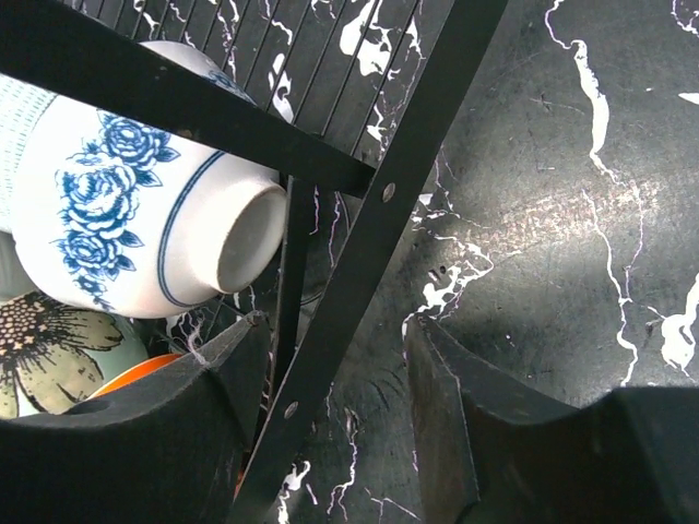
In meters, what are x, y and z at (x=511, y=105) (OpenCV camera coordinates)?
(0.072, -0.070, 0.209)

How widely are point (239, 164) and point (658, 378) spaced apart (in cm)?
18.3

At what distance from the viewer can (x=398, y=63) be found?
231 millimetres

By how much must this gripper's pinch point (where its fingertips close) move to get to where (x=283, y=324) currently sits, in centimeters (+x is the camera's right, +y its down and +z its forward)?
(-2.5, 0.9, 6.7)

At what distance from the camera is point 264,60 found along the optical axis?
26.4cm

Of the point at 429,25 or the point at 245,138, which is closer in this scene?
the point at 245,138

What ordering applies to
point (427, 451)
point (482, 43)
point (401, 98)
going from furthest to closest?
point (401, 98), point (482, 43), point (427, 451)

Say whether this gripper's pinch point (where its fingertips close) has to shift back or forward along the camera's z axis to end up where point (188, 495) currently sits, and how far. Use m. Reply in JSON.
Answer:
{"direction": "back", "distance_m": 0.069}

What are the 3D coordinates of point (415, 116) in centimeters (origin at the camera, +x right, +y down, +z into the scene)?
(2.3, -5.0, 16.4)

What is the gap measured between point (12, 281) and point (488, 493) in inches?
11.81

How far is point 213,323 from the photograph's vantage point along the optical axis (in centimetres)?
27.8

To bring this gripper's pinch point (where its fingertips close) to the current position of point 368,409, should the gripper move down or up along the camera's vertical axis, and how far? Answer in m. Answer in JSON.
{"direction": "down", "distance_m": 0.055}

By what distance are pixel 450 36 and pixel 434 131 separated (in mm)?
33

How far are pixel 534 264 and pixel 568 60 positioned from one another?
0.289 feet

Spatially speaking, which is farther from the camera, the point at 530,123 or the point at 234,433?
the point at 530,123

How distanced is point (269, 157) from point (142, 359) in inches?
6.57

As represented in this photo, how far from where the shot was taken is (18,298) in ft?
0.69

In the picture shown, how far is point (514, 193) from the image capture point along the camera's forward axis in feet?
0.68

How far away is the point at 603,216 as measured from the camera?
0.634 feet

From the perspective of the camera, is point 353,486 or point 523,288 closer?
point 523,288

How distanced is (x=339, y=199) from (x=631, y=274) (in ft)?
0.45

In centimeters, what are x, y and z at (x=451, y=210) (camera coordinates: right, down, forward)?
(4.7, -2.4, 22.0)

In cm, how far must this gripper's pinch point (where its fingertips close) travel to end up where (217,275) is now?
5.7

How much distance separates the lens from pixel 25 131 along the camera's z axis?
17.7cm

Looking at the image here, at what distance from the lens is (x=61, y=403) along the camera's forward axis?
0.20m

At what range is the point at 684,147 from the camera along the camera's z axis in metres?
0.18

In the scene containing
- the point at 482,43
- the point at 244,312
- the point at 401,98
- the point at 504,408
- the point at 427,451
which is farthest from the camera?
the point at 244,312
